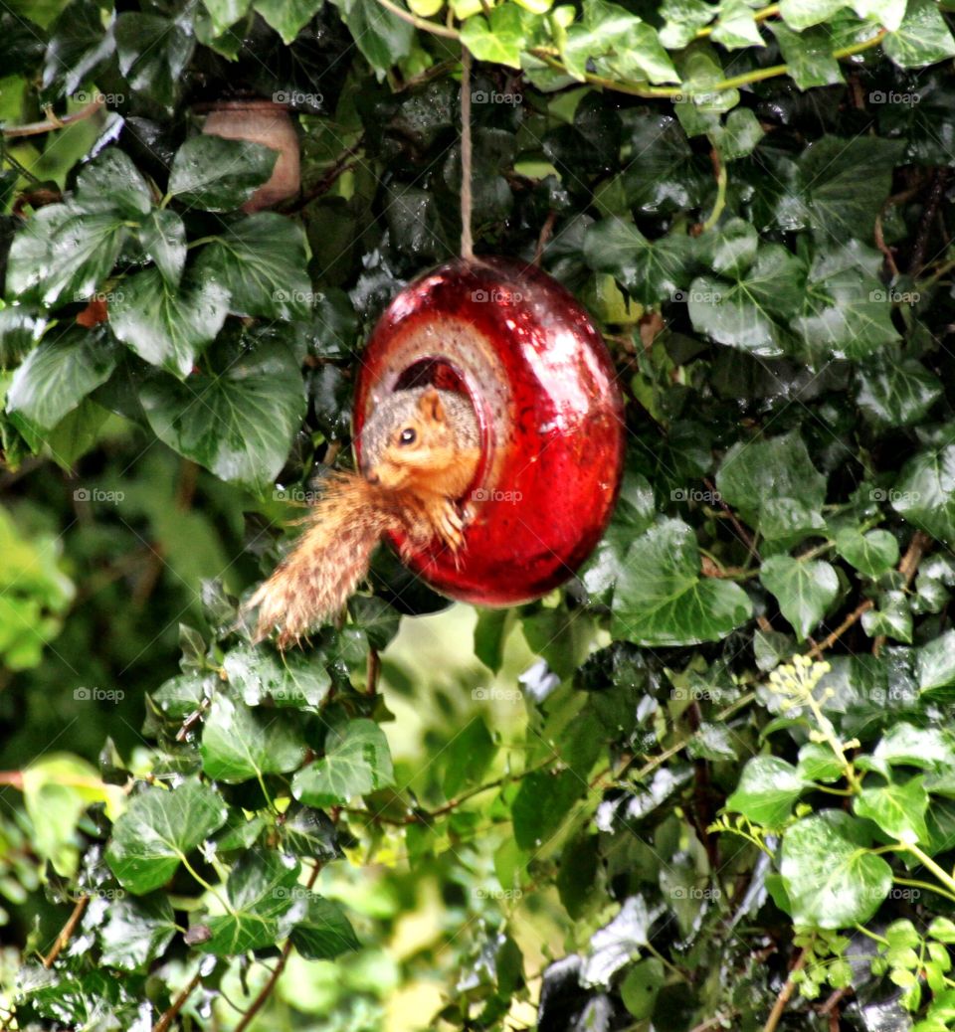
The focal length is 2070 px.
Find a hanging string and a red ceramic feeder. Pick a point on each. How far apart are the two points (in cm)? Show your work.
Hanging string: at (465, 158), depth ≈ 102.9 cm
Red ceramic feeder: at (518, 419), depth ≈ 99.0 cm
Gap in the image plane ≈ 13.4 cm
Depth gap = 102.9 - 99.0 = 3.9 cm
Straight-line distance = √(gap in the image plane² + depth gap²) = √(13.4² + 3.9²) = 14.0 cm
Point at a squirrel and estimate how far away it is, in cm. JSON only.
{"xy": [377, 507], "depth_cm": 98.5}
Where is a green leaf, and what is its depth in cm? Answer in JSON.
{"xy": [233, 414], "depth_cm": 106.8}
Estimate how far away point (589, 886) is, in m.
1.35
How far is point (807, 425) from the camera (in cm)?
115.4
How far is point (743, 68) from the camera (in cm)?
109.2
